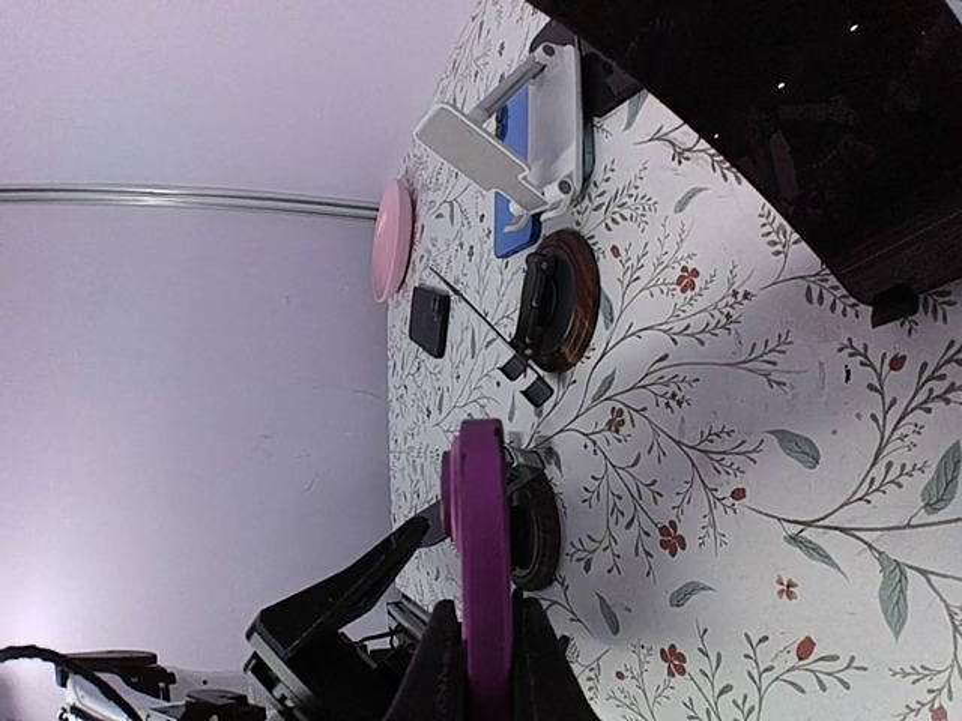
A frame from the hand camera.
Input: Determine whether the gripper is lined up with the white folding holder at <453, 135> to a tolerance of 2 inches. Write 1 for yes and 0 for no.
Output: 0
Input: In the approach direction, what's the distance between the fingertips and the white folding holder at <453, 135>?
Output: 0.253 metres forward.
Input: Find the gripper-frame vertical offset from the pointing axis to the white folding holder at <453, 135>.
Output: 0.086 metres up.
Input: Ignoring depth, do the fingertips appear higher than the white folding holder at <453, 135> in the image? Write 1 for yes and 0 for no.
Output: 0.
